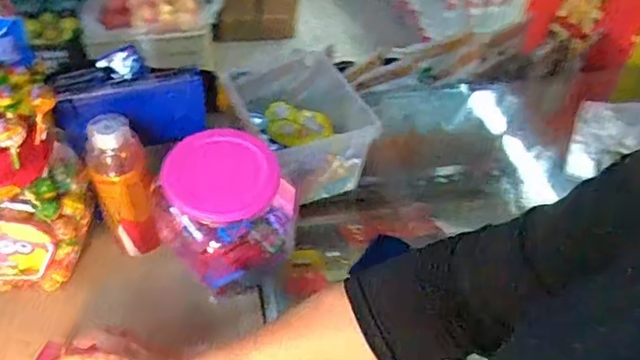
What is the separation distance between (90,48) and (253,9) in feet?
2.574

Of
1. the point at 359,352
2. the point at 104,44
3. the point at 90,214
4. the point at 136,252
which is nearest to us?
the point at 359,352

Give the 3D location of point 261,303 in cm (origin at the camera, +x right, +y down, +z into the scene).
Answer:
(-6.8, 14.3, 61.4)

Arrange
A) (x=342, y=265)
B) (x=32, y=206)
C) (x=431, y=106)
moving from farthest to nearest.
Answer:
(x=431, y=106)
(x=342, y=265)
(x=32, y=206)

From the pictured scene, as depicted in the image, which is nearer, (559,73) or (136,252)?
(136,252)

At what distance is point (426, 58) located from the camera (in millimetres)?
966

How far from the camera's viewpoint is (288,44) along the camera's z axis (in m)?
2.850

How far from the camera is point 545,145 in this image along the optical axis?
1025 mm

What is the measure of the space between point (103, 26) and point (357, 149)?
1.884 m

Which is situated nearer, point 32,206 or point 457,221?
point 32,206

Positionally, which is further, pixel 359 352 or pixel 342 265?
pixel 342 265

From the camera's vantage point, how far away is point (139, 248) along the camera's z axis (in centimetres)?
63.5

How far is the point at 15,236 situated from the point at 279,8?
2.241m

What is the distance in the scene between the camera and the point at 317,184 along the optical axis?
735mm

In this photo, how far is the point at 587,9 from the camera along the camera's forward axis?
109.0cm

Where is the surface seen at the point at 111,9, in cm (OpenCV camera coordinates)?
(-89.1, -72.9, 219.9)

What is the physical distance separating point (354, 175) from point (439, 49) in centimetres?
37.6

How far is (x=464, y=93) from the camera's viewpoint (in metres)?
0.912

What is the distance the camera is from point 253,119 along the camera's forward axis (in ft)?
2.454

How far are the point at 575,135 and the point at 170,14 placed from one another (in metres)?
1.976

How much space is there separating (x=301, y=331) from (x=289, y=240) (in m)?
0.191

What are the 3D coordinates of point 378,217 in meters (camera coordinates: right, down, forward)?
(0.099, 0.066, 0.943)

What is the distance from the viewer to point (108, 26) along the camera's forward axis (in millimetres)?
2210
